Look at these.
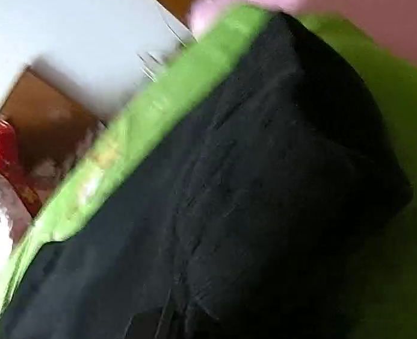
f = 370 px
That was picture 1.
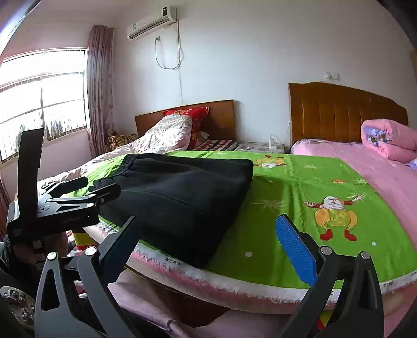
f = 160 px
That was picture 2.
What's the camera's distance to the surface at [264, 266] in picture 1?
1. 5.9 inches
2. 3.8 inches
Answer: 2
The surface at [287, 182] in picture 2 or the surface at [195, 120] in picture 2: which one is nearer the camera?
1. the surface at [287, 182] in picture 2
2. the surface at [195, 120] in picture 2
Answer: 1
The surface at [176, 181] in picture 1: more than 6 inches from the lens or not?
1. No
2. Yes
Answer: 2
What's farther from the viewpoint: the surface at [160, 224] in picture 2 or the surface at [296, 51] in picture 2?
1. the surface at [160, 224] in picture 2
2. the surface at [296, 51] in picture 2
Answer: 2
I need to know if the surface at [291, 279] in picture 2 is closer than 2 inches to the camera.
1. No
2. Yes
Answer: 1
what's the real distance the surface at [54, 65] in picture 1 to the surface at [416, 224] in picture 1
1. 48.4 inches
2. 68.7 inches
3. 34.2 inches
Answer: 2
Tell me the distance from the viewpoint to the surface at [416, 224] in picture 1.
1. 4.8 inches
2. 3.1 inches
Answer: 1
